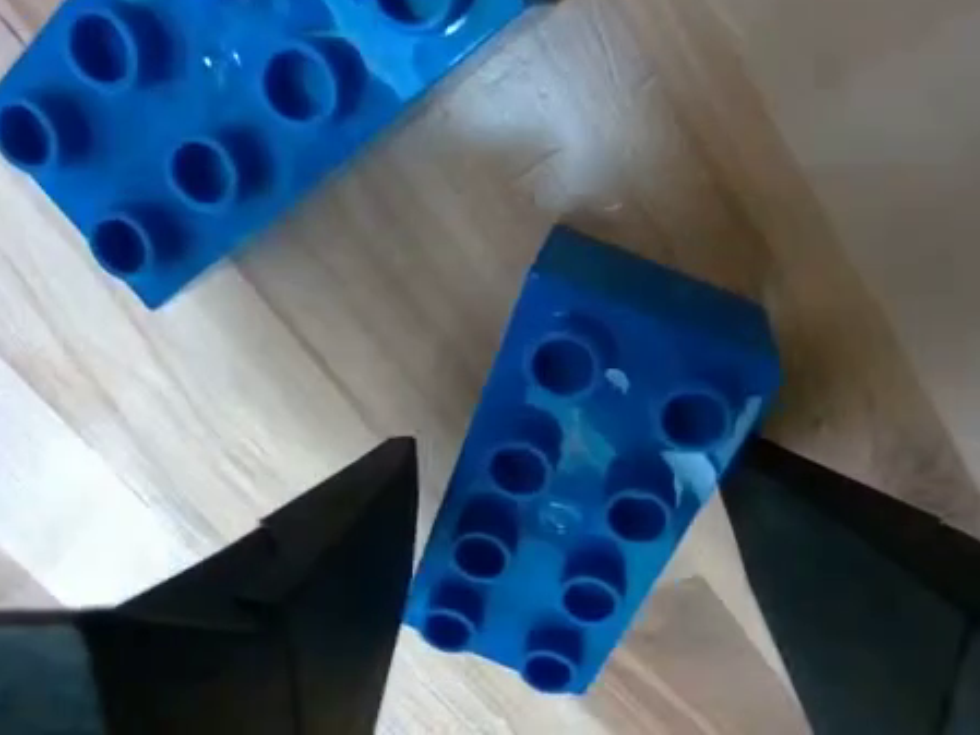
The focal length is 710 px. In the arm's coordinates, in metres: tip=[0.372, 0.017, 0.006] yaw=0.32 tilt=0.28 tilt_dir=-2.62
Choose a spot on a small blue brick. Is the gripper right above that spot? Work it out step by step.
Small blue brick: at (586, 496)
Spot straight below the gripper: (571, 471)
Error right in the picture ≈ 0.005 m
Error up in the picture ≈ 0.008 m, ignoring height (the point only appears below the landing spot because of the viewpoint)
Picture right, in the arm's axes = (cos(yaw), sin(yaw)) = (cos(0.32), sin(0.32)) = (0.949, 0.315)
Picture up, in the arm's axes = (-sin(yaw), cos(yaw)) = (-0.315, 0.949)
Move = error right * picture right + error up * picture up = 0.005 * (0.949, 0.315) + 0.008 * (-0.315, 0.949) = (0.002, 0.009) m
New position = tip + move = (0.372, 0.017) + (0.002, 0.009) = (0.374, 0.026) m
Length of the move = sqrt(0.002^2 + 0.009^2) = 0.009 m
Lined up (within 0.02 m)? 0.009 < 0.02, so yes
